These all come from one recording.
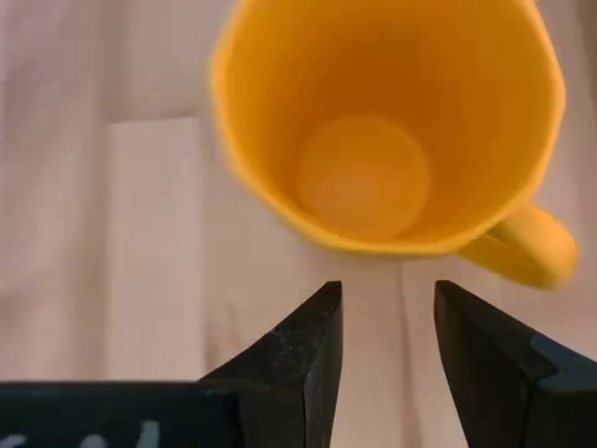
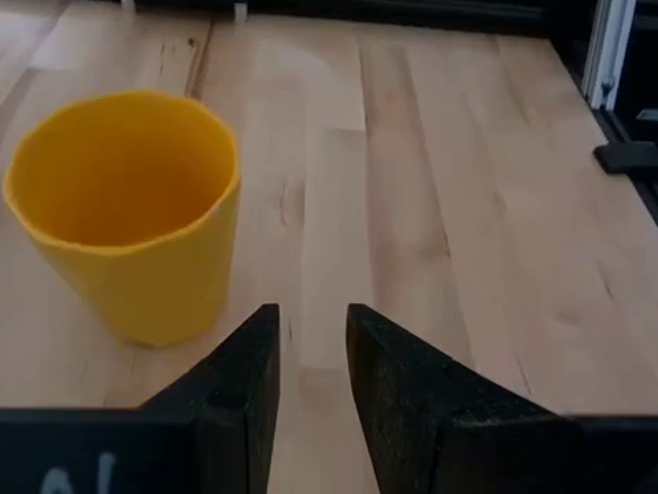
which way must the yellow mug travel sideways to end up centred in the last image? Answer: right
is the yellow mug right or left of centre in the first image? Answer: right
